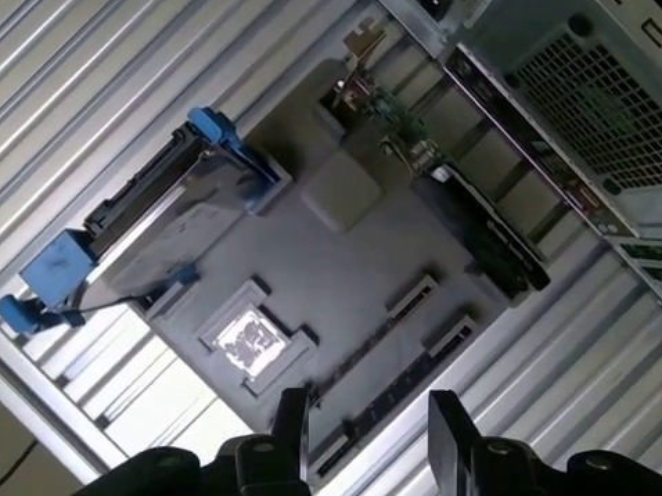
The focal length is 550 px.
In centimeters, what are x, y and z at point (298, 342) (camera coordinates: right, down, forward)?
(-2.1, 6.2, 36.1)

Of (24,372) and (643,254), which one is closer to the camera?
(643,254)

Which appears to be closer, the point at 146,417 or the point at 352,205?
the point at 352,205

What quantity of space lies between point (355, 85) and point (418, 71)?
9.5 centimetres

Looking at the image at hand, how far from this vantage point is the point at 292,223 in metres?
0.366

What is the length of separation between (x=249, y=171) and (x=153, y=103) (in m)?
0.126

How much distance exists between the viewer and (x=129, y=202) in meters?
0.221

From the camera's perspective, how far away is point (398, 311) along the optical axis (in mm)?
347

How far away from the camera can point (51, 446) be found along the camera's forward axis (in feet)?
1.248

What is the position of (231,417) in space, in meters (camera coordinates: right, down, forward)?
(-0.068, 0.117, 0.379)

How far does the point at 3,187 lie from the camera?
0.372 meters

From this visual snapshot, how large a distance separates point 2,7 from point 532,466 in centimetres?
42.2

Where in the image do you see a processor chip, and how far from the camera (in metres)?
(252,334), 0.359 metres

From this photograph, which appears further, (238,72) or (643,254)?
(238,72)

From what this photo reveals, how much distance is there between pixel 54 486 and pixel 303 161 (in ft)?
3.764

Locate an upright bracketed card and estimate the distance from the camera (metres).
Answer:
[395, 119], 0.305 metres

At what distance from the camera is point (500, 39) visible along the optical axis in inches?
10.85

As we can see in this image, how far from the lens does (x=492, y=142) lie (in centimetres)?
37.2

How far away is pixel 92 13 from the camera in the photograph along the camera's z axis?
1.201 feet
